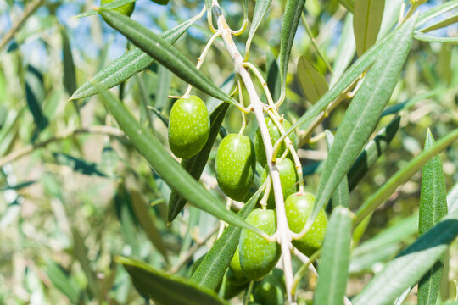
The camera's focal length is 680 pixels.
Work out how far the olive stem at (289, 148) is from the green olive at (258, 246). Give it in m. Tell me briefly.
Straight-line distance, the olive stem at (289, 148) to the green olive at (258, 246): 0.036 metres.
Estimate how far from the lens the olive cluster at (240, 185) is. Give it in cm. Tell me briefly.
Relative to the camera, the olive cluster at (240, 185) sits at a depth of 23.4 centimetres.
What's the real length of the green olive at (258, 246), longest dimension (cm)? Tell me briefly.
At its longest, the green olive at (258, 246) measures roughly 2.2 centimetres.
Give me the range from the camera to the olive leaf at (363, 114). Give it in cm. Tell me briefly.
The camera is separated from the olive leaf at (363, 114) by 19.9 centimetres.
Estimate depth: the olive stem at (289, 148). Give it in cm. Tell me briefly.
Relative to the camera, the olive stem at (289, 148) sits at a depth of 22.7 centimetres.
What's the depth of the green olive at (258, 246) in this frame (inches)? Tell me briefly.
In this image, the depth of the green olive at (258, 246) is roughly 8.3 inches.
